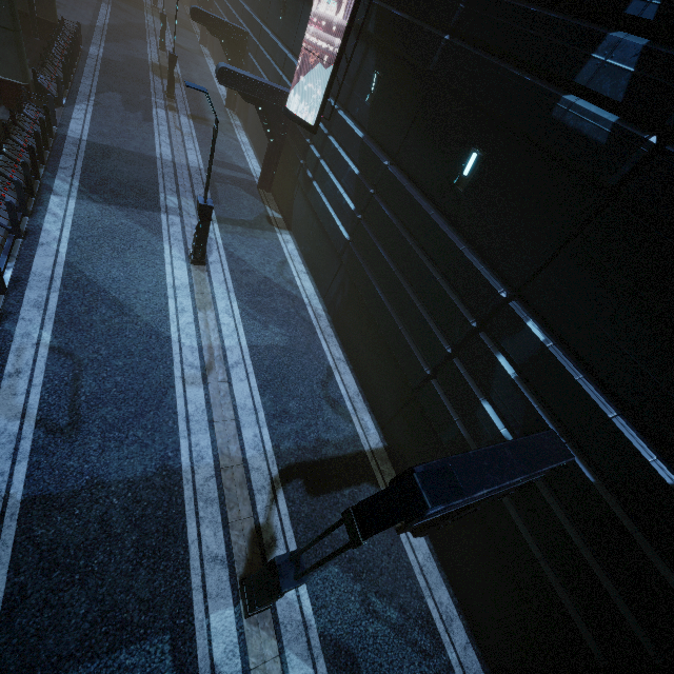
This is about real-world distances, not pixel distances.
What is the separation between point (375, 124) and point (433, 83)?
8.09 ft

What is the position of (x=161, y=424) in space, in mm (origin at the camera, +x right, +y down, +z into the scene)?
(-4345, 2179, 8352)

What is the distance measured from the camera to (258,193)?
1856 cm

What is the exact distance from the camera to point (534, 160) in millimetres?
6770

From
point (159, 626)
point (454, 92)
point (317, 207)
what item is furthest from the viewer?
point (317, 207)

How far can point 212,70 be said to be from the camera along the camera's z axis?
1226 inches

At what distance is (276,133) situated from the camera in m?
16.9

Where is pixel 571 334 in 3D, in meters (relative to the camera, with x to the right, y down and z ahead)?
(4.31, -0.05, 6.20)

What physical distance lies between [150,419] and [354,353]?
673 centimetres

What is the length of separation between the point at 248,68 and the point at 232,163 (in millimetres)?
9352

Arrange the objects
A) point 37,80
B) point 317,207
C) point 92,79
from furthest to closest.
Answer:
point 92,79 → point 37,80 → point 317,207

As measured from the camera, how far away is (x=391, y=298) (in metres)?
10.2

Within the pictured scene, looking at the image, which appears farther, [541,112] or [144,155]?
[144,155]

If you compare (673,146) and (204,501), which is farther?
(204,501)

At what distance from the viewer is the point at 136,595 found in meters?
6.17

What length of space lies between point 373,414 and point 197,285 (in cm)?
762

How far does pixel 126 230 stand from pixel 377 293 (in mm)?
9582

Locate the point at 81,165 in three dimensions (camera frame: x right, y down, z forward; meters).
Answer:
(-10.57, -7.08, 13.95)

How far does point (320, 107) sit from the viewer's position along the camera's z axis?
13.1 m

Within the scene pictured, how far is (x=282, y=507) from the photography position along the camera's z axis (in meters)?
8.20

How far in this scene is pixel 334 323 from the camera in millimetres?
13492

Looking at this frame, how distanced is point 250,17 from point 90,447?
28247 mm

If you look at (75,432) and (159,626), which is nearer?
(159,626)
